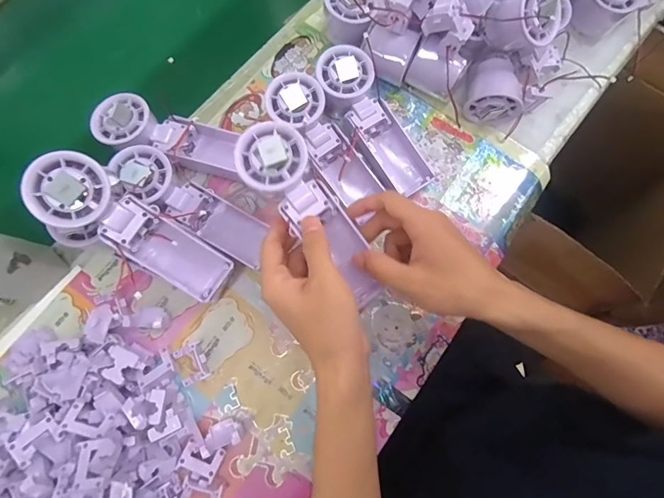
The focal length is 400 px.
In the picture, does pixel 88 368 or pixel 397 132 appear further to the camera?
pixel 397 132

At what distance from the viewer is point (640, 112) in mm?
686

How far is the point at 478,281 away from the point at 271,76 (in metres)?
0.32

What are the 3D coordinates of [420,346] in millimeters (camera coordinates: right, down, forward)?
(89, 96, 407)

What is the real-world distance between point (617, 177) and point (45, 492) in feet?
3.13

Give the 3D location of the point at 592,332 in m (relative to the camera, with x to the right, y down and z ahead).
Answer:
(0.197, 0.062, 0.304)

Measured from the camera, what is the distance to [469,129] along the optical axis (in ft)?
1.47

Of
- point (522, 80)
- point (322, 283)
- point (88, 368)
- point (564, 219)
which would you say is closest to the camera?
point (322, 283)

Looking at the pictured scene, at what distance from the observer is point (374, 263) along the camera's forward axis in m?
0.33

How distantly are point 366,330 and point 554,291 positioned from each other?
514 millimetres

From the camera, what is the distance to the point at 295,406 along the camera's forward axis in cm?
39.4

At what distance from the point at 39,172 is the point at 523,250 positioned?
723 mm

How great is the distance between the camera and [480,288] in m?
0.30

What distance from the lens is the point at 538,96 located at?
0.41 metres

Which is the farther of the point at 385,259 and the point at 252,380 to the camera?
the point at 252,380

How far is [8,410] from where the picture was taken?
37.3cm

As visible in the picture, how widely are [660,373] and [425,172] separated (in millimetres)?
254

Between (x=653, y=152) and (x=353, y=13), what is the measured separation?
63.9cm

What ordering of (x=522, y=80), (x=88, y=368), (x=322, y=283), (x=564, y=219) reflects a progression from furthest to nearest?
(x=564, y=219)
(x=522, y=80)
(x=88, y=368)
(x=322, y=283)

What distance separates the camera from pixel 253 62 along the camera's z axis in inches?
18.33

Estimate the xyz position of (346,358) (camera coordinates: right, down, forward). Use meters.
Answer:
(0.011, 0.078, 0.296)

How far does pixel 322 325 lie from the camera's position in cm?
29.1

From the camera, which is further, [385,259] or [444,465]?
[444,465]
